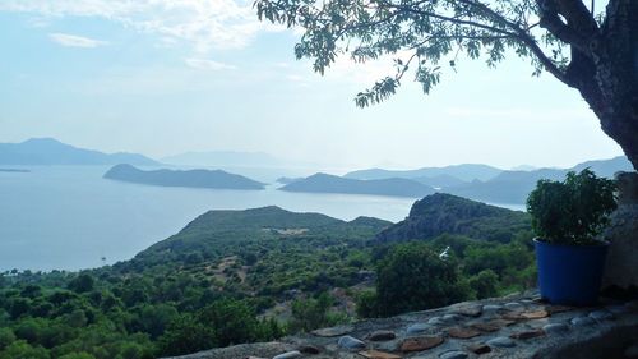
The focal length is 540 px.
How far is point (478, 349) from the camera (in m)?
2.855
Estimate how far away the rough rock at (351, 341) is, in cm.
304.5
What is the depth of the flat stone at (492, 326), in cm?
332.2
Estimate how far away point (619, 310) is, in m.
3.526
